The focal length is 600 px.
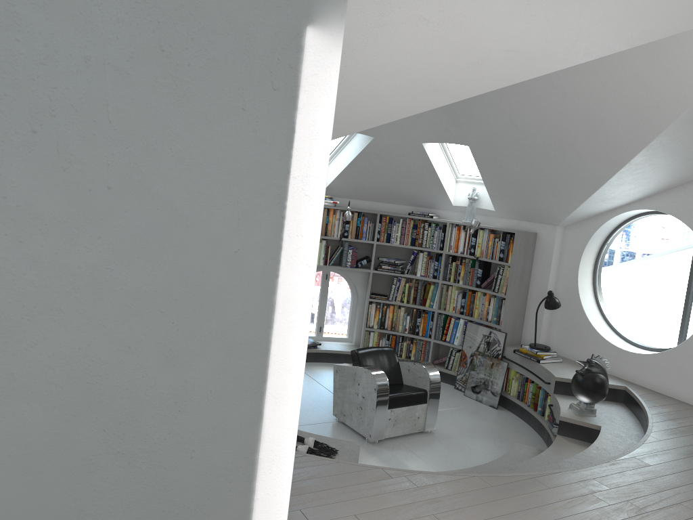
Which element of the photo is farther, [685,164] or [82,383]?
[685,164]

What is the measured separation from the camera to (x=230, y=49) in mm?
2099

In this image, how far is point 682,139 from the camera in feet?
15.4

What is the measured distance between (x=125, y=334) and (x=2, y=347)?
14.4 inches

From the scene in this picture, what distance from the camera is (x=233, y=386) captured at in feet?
7.49

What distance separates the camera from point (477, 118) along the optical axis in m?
5.93

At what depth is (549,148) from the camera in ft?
18.4

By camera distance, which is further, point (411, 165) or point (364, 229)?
point (364, 229)

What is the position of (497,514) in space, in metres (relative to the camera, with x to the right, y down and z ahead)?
(0.80, 1.45, 3.19)

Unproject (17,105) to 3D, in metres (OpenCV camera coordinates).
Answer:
(-0.99, -0.41, 1.80)

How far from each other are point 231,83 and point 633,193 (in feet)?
16.5

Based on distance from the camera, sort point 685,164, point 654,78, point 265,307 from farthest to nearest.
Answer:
1. point 685,164
2. point 654,78
3. point 265,307

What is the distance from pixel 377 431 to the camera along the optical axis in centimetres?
554

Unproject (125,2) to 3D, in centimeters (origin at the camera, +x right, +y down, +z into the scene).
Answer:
(-70, -76, 191)

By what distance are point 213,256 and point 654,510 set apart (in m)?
2.99

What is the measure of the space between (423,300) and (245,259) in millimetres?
5779

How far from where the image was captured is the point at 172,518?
223 centimetres

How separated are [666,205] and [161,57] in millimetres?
5462

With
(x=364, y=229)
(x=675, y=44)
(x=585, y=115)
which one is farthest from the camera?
(x=364, y=229)

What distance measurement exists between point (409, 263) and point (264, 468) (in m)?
5.58

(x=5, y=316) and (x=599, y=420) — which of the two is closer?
(x=5, y=316)

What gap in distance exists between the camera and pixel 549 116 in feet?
17.0

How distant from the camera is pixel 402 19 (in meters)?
2.87
